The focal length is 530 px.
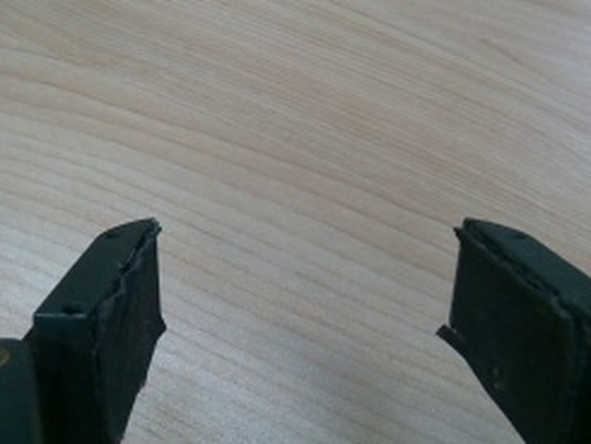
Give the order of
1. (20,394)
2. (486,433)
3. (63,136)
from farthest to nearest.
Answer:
(63,136)
(486,433)
(20,394)

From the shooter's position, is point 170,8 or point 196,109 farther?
point 170,8

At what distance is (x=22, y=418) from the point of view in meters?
0.056

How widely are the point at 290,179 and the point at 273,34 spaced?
0.073 metres

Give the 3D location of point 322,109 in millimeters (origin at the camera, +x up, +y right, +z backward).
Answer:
(40, 9, -189)

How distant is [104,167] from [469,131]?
127mm

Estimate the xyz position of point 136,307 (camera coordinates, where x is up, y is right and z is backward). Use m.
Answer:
(-0.014, -0.027, -0.086)

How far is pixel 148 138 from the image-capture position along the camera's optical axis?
17.3 centimetres

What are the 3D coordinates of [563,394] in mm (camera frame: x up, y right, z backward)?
(-23, 35, -71)

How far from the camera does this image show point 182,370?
132 mm

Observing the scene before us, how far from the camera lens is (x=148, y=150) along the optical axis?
0.170 metres

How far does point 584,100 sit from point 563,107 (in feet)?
0.036

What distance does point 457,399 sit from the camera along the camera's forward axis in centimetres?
13.7

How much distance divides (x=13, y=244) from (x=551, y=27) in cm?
22.8

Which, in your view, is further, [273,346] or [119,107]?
[119,107]

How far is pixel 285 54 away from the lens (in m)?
0.204

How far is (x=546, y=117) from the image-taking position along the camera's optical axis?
0.200 meters

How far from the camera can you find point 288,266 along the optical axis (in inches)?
6.01

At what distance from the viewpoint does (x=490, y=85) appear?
8.12 inches

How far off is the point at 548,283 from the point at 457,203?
0.325 ft

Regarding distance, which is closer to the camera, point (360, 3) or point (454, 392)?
point (454, 392)

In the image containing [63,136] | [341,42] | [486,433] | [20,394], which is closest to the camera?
[20,394]
